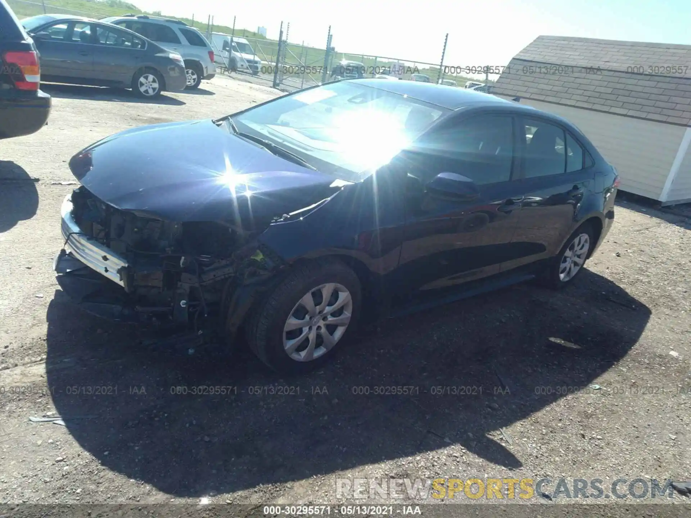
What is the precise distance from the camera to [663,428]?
364 cm

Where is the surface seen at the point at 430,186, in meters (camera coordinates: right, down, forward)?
(0.55, -0.47, 3.54)

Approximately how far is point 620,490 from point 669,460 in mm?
545

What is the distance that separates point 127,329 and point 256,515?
1.67 metres

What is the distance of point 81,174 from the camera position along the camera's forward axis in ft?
11.2

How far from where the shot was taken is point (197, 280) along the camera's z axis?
9.69 feet

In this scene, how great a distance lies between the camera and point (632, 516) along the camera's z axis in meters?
2.88

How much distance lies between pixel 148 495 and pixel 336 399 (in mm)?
1216

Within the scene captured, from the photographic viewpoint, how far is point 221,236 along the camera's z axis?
10.3 feet

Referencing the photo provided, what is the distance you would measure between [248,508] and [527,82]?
40.2 feet

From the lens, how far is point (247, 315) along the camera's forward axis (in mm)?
3123

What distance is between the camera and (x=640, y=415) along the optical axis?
12.3ft

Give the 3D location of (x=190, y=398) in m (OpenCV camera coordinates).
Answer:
(-0.88, 0.79, 3.10)

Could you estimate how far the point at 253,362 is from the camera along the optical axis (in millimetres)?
3492

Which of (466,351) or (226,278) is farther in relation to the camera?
(466,351)

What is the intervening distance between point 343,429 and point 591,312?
3176mm

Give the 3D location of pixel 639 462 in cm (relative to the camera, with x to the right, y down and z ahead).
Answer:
(176, 122, 328)

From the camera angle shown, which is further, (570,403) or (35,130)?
(35,130)

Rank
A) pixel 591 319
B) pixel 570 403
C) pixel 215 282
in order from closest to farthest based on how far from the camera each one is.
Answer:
pixel 215 282 < pixel 570 403 < pixel 591 319

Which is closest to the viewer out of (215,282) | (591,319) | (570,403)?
(215,282)

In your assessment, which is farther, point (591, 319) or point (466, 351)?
point (591, 319)

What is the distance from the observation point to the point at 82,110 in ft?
32.1

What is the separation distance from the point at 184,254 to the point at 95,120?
292 inches
